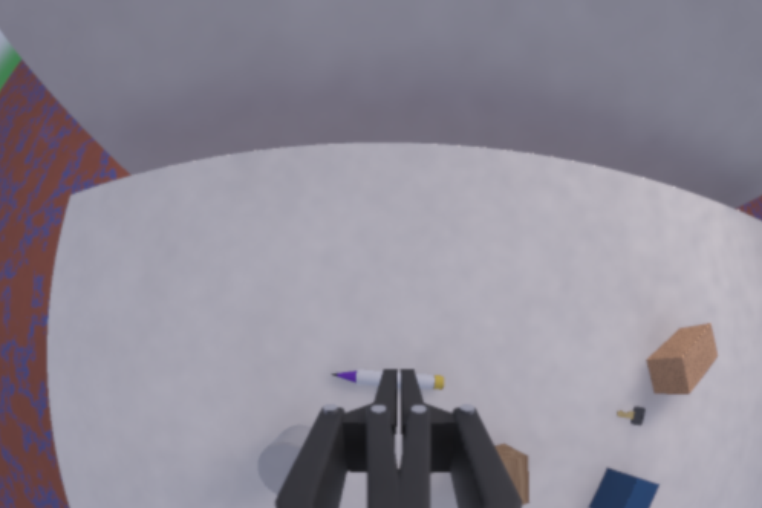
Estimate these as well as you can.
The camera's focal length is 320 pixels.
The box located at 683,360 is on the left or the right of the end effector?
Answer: Easy: right.
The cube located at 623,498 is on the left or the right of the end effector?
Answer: Easy: right.
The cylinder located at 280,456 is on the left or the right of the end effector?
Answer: Easy: left.
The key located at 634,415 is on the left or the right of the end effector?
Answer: Easy: right.
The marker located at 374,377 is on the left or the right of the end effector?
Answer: Easy: left.
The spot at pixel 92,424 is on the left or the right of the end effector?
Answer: Easy: left.
